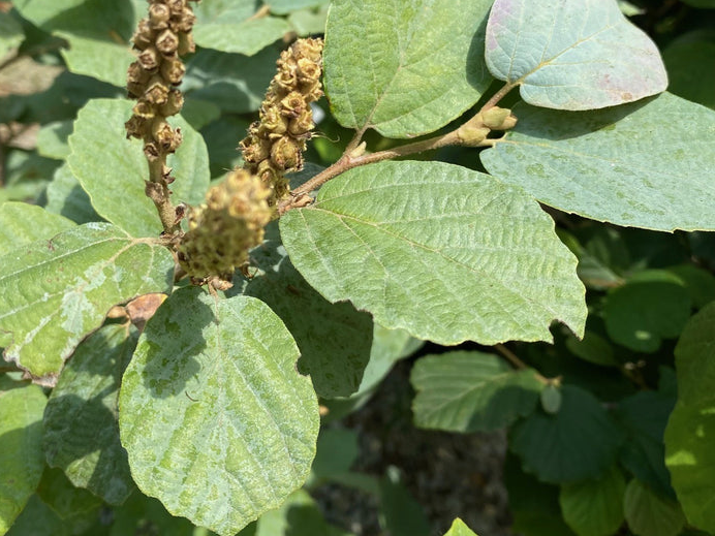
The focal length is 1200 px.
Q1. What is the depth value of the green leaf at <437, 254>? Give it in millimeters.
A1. Maybe 214 mm.

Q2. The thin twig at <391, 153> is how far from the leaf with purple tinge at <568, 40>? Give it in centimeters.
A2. About 4.3 cm apart.

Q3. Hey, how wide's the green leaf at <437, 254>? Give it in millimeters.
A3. Just about 31 mm.

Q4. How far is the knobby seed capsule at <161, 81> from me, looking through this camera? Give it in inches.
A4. Somewhere near 8.0 in.

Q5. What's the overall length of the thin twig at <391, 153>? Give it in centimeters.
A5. It's 5.4 cm long.

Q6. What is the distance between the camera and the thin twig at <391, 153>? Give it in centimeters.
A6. It's 24.4 cm away.

